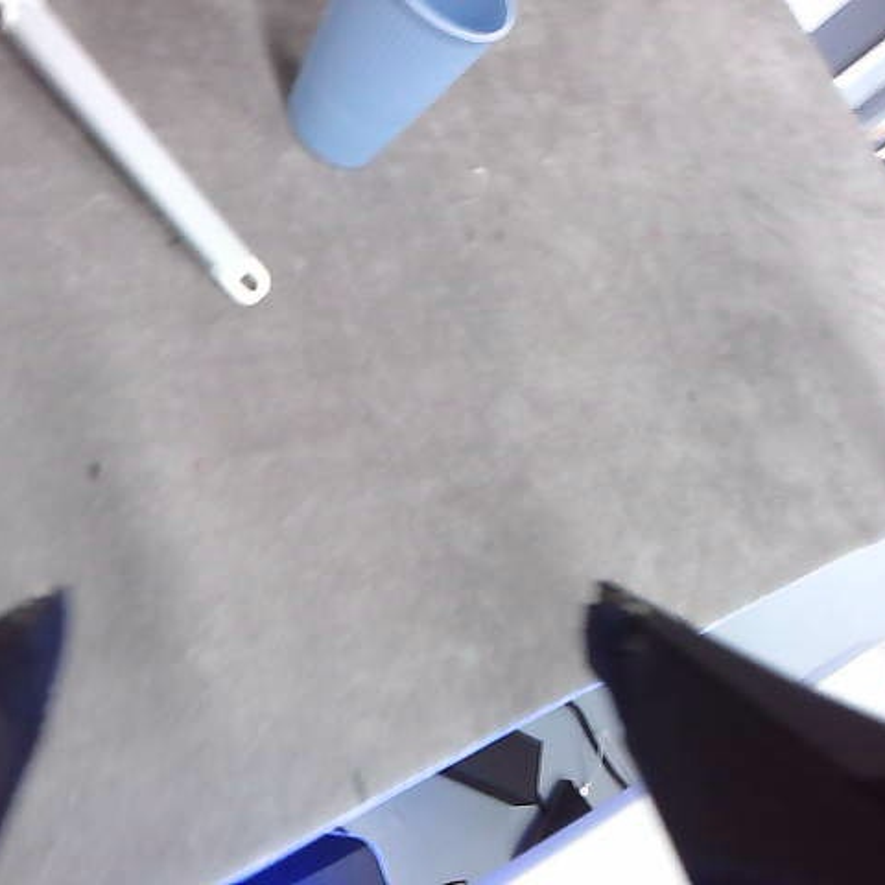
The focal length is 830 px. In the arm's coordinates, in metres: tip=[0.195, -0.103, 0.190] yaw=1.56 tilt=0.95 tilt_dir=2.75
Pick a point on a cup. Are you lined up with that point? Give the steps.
Cup: pixel (384, 56)
Where the gripper would land if it went straight down: (74, 766)
Gap right in the image ≈ 0.084 m
Gap up in the image ≈ 0.312 m
Image right, in the arm's axes = (cos(yaw), sin(yaw)) = (cos(1.56), sin(1.56)) = (0.011, 1.000)
Image up, in the arm's axes = (-sin(yaw), cos(yaw)) = (-1.000, 0.011)
Move = gap right × image right + gap up × image up = 0.084 × (0.011, 1.000) + 0.312 × (-1.000, 0.011) = (-0.311, 0.087) m
Target = tip + move = (0.195, -0.103) + (-0.311, 0.087) = (-0.116, -0.016) m
Length of the move = √((-0.311)² + 0.087²) = 0.323 m
Lined up (within 0.02 m)? 0.323 ≥ 0.02, so no
